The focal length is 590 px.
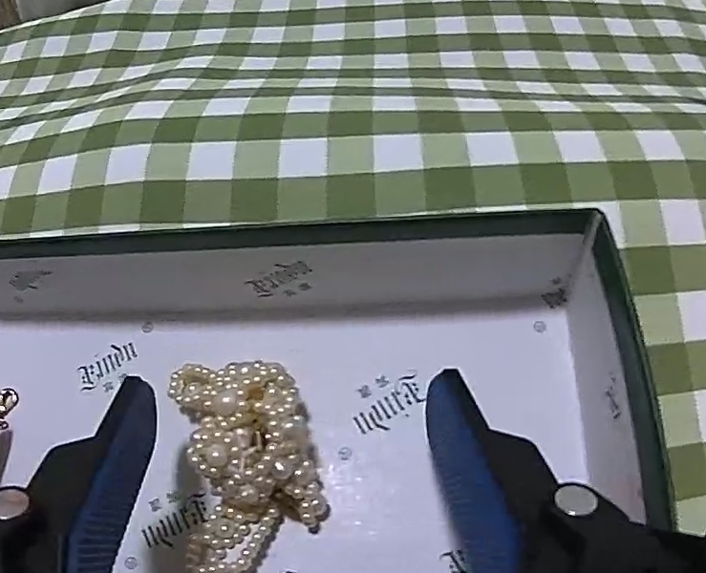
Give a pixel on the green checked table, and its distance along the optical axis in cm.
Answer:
(499, 103), 19.4 cm

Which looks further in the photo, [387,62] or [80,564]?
[387,62]

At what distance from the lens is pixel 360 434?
5.51 inches

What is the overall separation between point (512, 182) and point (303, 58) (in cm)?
12.6

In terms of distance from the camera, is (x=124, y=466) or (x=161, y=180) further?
(x=161, y=180)

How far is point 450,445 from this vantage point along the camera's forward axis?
0.11 m

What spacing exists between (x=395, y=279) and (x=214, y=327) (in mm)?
52

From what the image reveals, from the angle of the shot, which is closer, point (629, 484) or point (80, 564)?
point (80, 564)

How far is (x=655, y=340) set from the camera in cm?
14.7

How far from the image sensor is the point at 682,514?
0.402 ft

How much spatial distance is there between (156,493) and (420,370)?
2.90 inches

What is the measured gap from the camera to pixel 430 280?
143mm

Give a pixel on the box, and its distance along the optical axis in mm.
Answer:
(628,312), 116 mm

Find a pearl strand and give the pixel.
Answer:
(250, 470)

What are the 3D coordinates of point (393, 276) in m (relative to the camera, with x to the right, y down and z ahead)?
(0.010, -0.002, 0.143)

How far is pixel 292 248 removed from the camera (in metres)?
0.14

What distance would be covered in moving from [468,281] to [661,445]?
0.06 m

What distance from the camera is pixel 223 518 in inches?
5.09

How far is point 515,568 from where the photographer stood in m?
0.07

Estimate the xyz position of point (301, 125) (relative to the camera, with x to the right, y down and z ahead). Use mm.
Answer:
(-16, -52, 185)
